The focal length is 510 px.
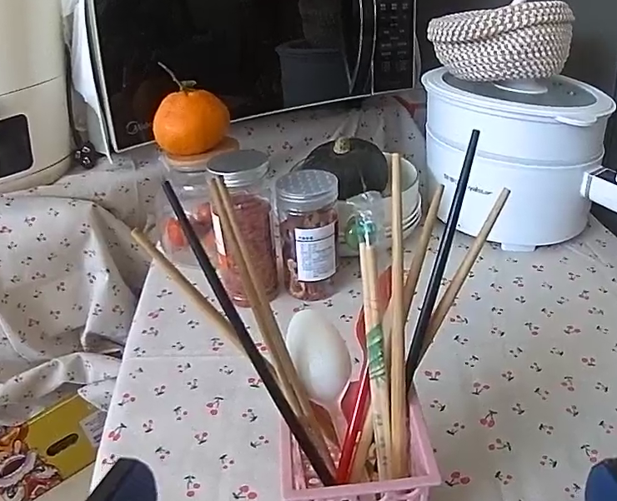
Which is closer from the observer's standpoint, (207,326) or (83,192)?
(207,326)

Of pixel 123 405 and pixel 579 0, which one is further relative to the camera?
pixel 579 0

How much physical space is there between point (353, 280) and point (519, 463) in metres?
0.27

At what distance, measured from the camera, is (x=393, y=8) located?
26.53 inches

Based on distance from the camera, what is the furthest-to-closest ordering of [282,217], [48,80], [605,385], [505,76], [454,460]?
1. [48,80]
2. [505,76]
3. [282,217]
4. [605,385]
5. [454,460]

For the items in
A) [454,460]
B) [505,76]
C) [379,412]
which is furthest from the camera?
[505,76]

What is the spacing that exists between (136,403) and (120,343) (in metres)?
0.32

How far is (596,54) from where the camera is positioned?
619 millimetres

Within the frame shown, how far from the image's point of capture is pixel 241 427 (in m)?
0.38

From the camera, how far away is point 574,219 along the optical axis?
1.797 feet

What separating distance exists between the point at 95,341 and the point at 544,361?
577 millimetres

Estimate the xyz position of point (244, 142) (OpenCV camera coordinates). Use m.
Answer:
(-0.091, -0.153, 0.713)

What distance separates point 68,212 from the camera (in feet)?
1.97

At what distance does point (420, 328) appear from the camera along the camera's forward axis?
257 mm

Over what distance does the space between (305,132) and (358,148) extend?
191 millimetres

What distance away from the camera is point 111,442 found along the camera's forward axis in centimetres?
37.3

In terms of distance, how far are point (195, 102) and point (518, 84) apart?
0.36 m

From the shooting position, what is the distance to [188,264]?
0.58m

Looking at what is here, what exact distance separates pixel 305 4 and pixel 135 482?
64.6 centimetres

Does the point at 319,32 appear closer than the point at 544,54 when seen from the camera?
No

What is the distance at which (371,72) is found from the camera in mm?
711

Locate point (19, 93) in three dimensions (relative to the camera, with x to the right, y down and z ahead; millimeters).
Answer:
(-368, -208, 558)

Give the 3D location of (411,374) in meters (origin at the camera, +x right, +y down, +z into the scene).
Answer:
(0.054, 0.066, 0.264)
